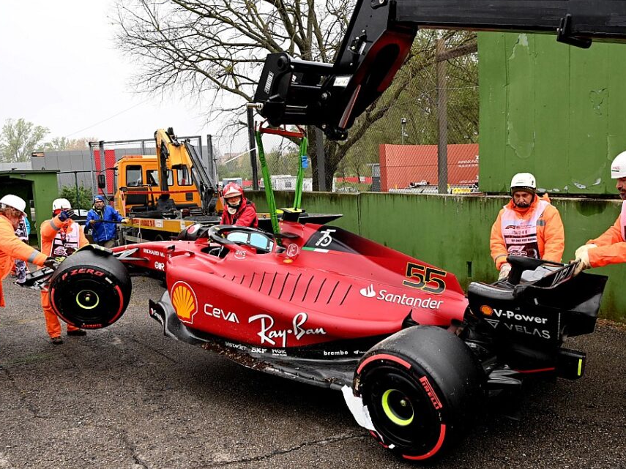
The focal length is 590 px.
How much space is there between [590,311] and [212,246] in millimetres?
3034

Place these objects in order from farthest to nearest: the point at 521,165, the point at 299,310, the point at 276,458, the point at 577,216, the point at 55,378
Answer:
the point at 521,165 > the point at 577,216 > the point at 55,378 > the point at 299,310 > the point at 276,458

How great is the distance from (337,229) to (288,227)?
409 millimetres

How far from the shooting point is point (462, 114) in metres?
8.76

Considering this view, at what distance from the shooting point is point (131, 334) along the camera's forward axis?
684cm

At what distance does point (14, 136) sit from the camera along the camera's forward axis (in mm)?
75245

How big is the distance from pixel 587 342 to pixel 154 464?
4.25 m

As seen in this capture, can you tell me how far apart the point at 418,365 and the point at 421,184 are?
5731mm

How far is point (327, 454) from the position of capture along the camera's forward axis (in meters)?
3.71

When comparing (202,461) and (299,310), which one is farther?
(299,310)

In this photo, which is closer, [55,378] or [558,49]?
[55,378]

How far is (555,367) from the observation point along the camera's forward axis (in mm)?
3576

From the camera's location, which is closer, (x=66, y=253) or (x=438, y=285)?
(x=438, y=285)

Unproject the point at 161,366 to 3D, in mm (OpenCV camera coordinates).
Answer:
(-1440, 1258, 5585)

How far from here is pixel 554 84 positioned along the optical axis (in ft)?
24.7

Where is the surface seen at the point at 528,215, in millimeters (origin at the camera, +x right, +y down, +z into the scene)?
(1850, -163, 5097)

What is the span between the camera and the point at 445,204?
26.2ft

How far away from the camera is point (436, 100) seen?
8.39 metres

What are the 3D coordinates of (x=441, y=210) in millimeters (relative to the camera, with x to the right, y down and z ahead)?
(1737, -328, 8048)

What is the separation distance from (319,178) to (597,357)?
231 inches

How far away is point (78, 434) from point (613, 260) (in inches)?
150

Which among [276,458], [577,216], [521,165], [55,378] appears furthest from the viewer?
[521,165]

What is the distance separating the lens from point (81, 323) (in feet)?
17.4
